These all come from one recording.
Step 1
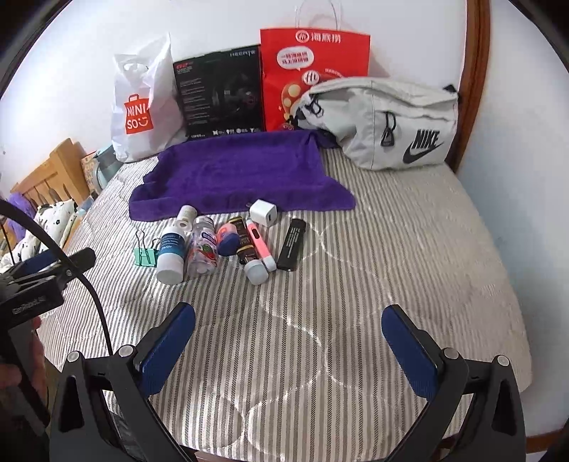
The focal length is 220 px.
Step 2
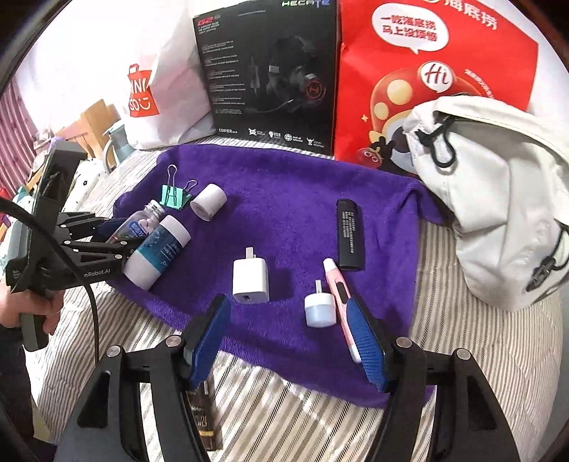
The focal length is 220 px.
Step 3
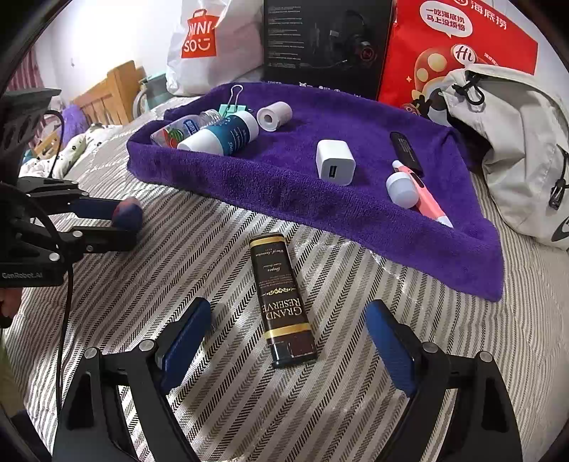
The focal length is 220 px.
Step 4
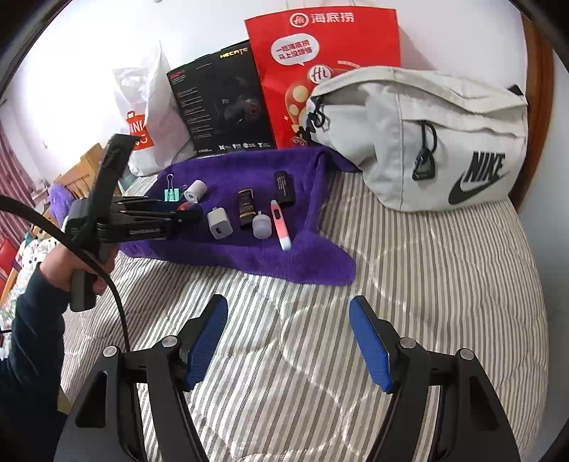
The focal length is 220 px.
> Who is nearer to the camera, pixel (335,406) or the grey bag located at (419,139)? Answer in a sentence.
Pixel (335,406) is closest.
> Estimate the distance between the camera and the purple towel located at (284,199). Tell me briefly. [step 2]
24.1 cm, roughly.
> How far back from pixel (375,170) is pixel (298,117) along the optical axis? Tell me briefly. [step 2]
Roughly 4.9 cm farther from the camera.
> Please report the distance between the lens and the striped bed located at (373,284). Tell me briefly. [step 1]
Roughly 24.6 cm from the viewpoint.
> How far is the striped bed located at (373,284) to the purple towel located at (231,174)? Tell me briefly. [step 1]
Close to 30.7 cm.
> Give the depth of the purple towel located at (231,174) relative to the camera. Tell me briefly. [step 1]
Estimated at 38.6 cm.
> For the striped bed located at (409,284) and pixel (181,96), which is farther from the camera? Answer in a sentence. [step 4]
Pixel (181,96) is the farther one.
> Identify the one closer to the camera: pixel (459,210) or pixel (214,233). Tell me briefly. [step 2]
Closer: pixel (459,210)
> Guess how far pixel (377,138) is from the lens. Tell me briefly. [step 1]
About 33.3 cm from the camera.
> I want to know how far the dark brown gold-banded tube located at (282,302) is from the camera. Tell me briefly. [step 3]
Depth: 10.9 cm.
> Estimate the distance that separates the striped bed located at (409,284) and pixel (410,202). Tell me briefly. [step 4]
Around 10.1 cm.
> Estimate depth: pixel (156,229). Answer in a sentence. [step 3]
That's 14.9 cm.
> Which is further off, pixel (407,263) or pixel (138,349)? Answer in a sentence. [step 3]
Pixel (407,263), it's more distant.
